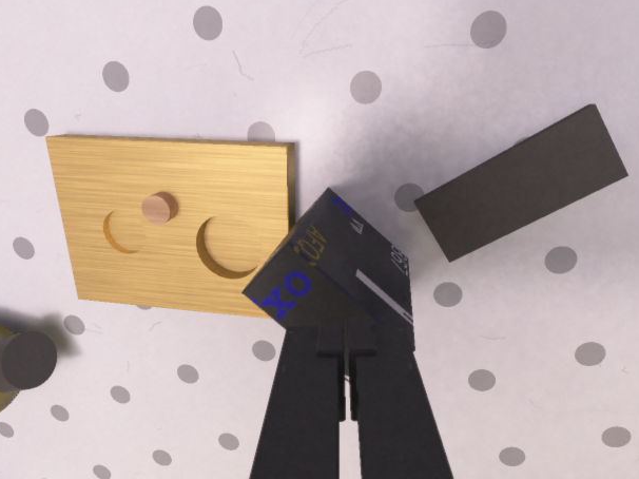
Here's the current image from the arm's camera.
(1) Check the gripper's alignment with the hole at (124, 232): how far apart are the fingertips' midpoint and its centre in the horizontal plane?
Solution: 119 mm
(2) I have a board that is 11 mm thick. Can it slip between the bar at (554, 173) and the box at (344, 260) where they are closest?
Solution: yes
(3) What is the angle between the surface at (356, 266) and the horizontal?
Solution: 90 deg
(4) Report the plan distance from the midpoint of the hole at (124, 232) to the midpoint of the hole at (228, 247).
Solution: 54 mm
